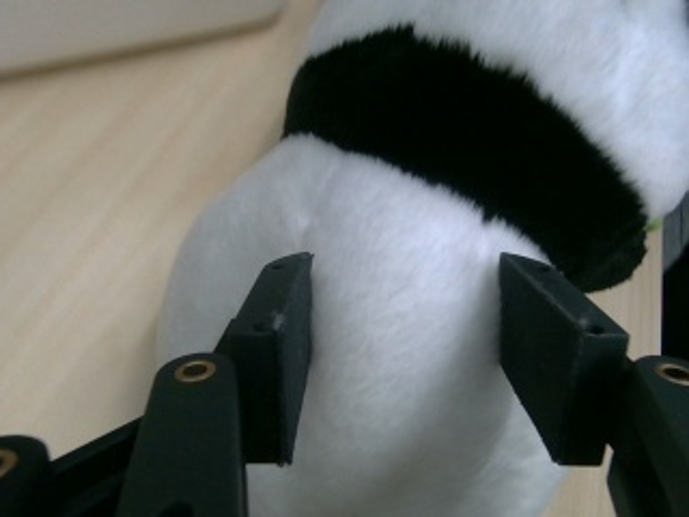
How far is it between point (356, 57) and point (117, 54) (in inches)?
8.42

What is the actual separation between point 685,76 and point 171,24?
257 millimetres

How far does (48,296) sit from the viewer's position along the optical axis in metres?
0.213

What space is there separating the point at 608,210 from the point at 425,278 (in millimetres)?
53

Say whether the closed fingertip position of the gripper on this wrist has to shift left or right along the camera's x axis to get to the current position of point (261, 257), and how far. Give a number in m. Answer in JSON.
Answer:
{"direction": "left", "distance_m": 0.033}

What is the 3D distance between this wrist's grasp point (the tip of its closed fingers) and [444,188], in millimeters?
27

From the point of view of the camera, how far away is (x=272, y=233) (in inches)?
4.53

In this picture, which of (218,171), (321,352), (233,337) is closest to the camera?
(233,337)

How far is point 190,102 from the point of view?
0.891 feet

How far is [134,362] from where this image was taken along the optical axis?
20.5cm

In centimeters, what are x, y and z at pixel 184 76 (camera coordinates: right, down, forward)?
(-9.4, -10.7, 27.9)

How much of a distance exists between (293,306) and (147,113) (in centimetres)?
22.7

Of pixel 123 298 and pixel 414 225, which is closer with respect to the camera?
pixel 414 225

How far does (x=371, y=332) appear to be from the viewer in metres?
0.108

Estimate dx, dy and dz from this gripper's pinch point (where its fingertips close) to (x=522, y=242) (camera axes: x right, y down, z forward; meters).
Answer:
(0.031, -0.012, 0.004)

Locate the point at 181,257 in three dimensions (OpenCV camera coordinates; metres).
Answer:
(-0.046, 0.000, 0.135)

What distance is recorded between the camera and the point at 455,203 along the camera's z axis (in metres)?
0.113

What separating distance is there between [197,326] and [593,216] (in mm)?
106

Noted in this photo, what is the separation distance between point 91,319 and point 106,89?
0.136m

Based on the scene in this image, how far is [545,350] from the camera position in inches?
3.04

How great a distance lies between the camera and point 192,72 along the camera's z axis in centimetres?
28.1

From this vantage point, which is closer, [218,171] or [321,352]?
[321,352]

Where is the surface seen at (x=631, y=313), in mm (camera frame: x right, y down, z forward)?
(158, 30, 249)

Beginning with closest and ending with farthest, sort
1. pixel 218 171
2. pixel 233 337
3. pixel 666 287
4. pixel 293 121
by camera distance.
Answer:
pixel 233 337
pixel 293 121
pixel 218 171
pixel 666 287

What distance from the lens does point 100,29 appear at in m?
0.253

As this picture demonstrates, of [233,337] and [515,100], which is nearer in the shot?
[233,337]

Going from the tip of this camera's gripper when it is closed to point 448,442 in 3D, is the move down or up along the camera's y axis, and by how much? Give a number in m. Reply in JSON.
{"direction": "down", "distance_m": 0.038}
